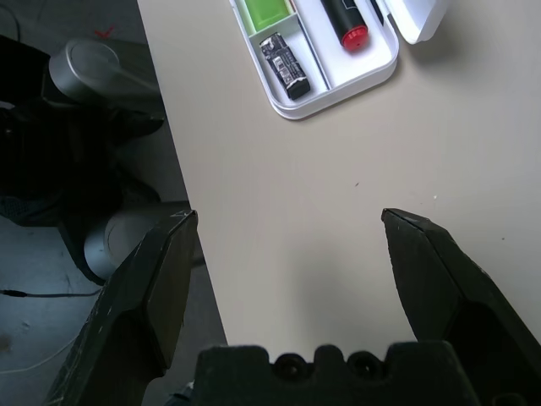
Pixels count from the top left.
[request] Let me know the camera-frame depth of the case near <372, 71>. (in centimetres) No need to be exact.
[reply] The case near <372, 71> lies at roughly 20 cm from the camera.
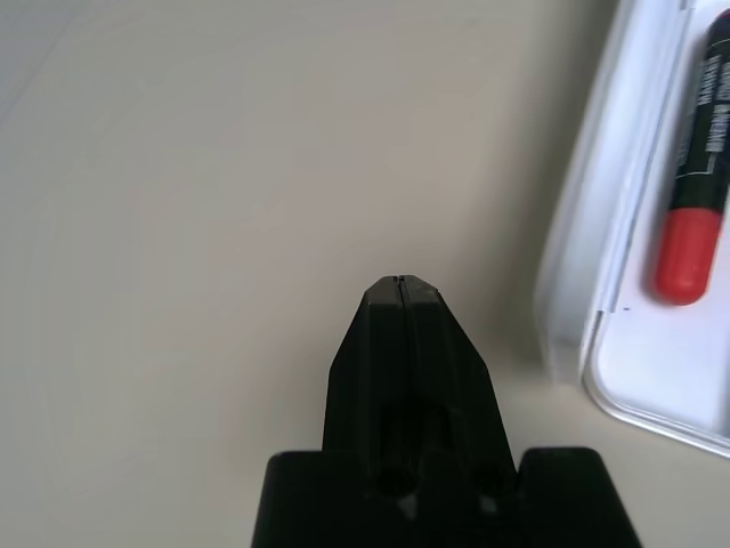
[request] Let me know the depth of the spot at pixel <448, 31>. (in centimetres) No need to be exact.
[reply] The spot at pixel <448, 31> lies at roughly 23 cm from the camera.
